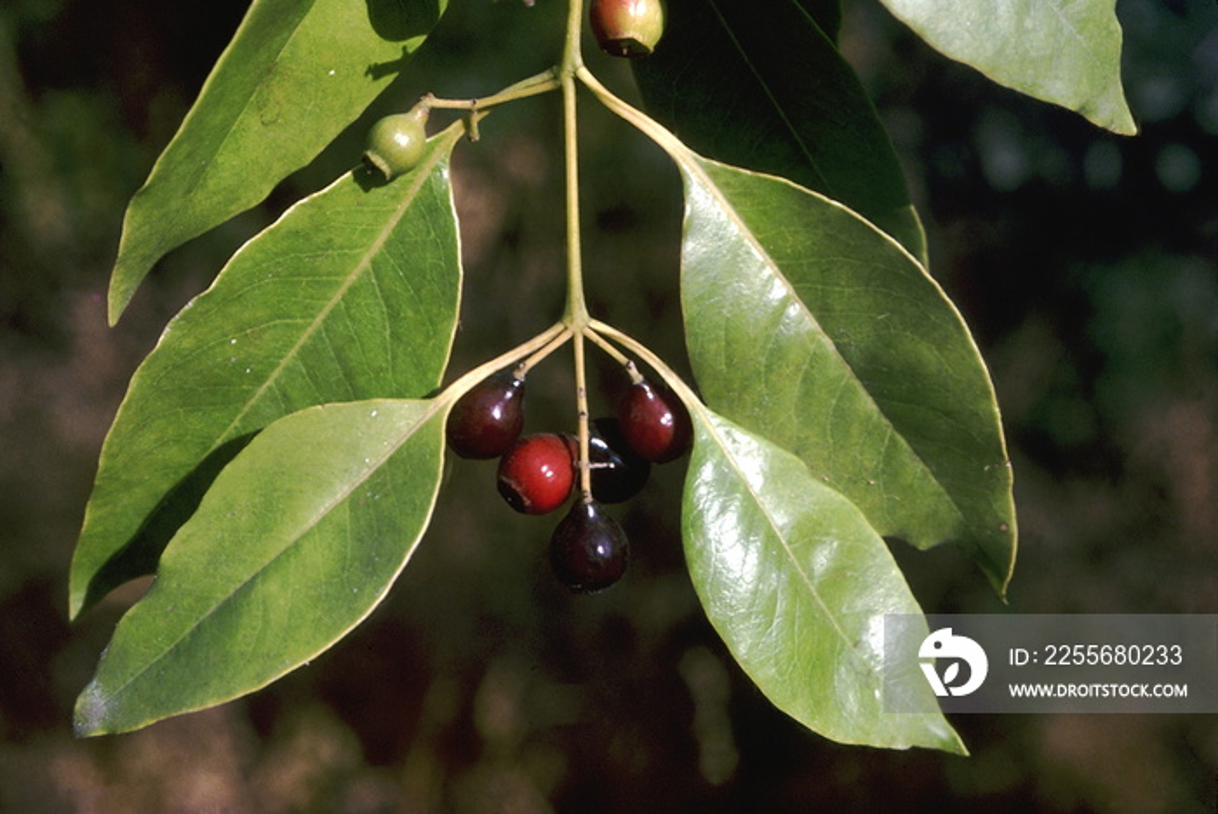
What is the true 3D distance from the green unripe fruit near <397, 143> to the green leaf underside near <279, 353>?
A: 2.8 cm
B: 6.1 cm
A
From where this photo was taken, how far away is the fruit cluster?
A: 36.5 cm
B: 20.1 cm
B
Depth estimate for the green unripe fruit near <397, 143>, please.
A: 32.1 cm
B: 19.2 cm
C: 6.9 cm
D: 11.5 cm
B
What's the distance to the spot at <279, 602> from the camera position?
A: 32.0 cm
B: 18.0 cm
B
